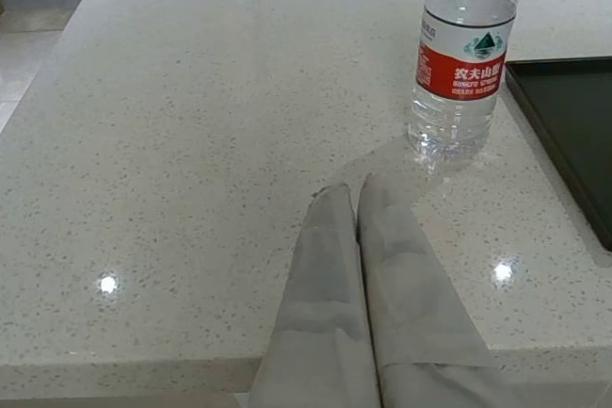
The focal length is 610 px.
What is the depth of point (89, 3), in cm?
75.5
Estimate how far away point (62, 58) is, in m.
0.64
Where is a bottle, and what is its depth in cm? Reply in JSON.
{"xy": [462, 33], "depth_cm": 40.6}
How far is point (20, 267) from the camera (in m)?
0.42
